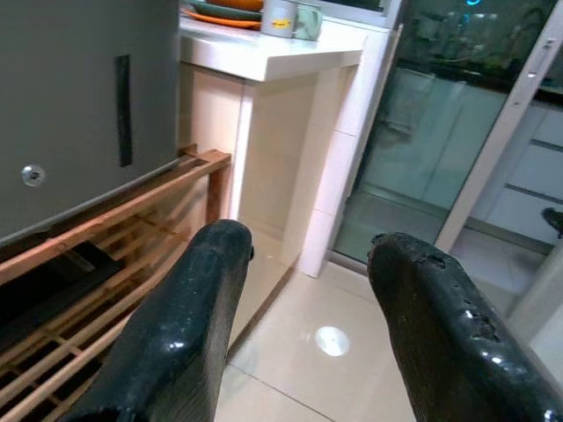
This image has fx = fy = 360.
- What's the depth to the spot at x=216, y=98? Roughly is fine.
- It's about 54cm away.
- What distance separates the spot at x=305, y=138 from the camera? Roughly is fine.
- Roughly 84cm from the viewpoint.
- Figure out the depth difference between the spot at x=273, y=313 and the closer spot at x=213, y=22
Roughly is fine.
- Just about 26cm.
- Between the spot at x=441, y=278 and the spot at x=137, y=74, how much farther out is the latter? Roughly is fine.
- My estimate is 31cm.
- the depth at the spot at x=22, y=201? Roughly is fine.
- 31cm, roughly.
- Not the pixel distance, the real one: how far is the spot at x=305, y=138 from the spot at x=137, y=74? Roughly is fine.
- Close to 51cm.
